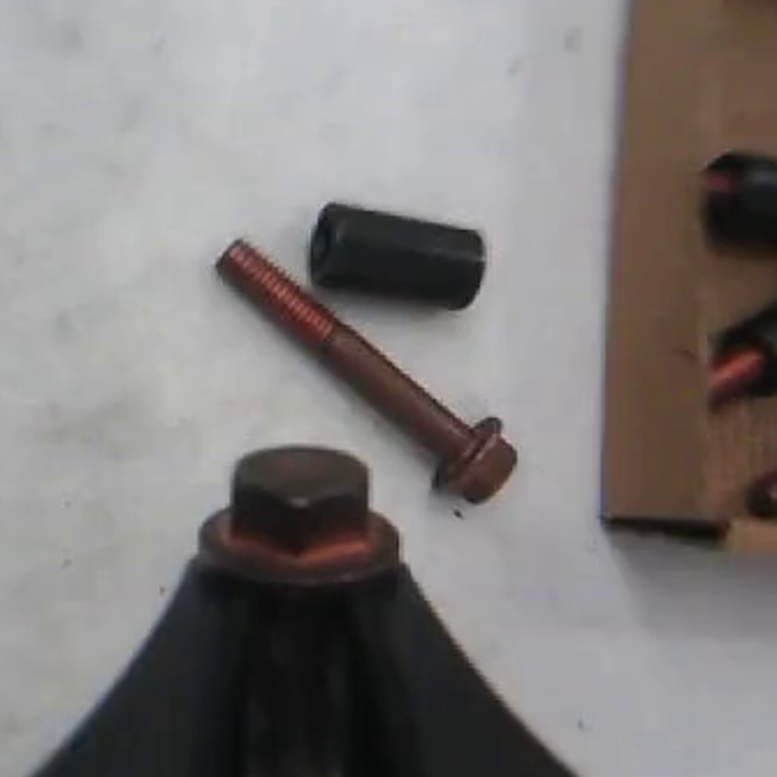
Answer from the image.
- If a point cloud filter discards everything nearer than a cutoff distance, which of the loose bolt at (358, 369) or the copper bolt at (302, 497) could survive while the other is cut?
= the loose bolt
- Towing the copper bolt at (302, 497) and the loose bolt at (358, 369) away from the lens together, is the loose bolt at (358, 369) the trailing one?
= no
